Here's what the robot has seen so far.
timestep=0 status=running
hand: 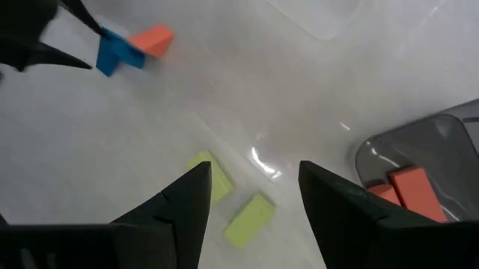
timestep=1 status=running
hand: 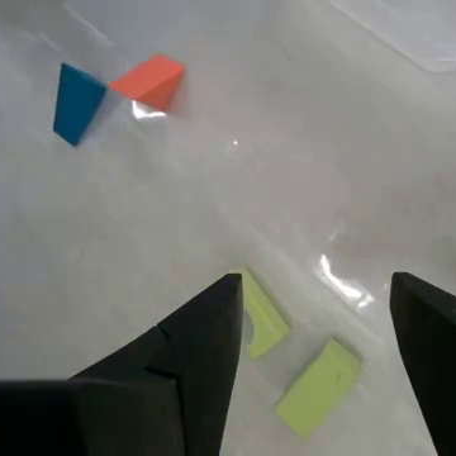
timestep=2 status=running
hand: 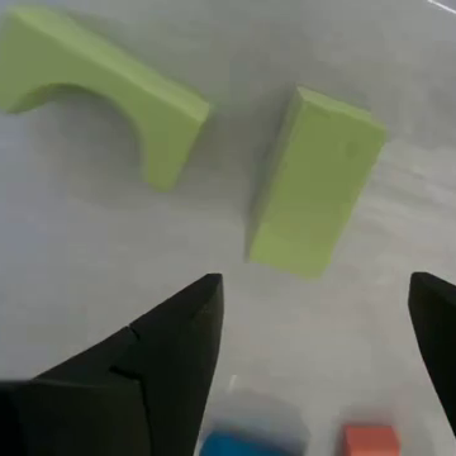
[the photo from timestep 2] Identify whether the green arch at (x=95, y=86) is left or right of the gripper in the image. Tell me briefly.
Should be left.
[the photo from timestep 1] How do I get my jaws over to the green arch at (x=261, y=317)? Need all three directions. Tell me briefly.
29 millimeters to the left, 105 millimeters down and 153 millimeters forward.
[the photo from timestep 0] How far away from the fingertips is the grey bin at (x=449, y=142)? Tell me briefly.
Looks like 267 millimeters.
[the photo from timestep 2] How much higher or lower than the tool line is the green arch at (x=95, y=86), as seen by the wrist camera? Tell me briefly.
Around 52 millimeters up, I think.
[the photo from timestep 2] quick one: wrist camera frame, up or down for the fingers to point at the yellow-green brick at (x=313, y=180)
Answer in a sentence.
I'd say up.
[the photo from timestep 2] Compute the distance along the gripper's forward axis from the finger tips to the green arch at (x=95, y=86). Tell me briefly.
About 33 millimeters.
